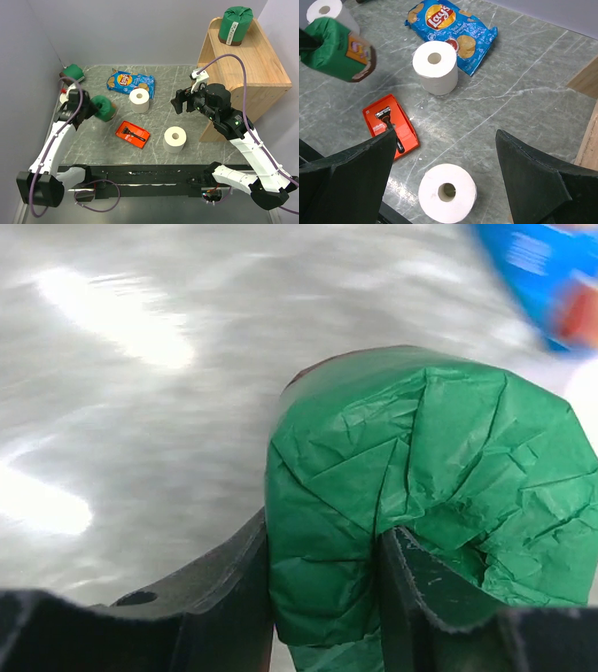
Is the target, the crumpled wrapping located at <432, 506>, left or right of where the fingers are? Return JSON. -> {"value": "right"}
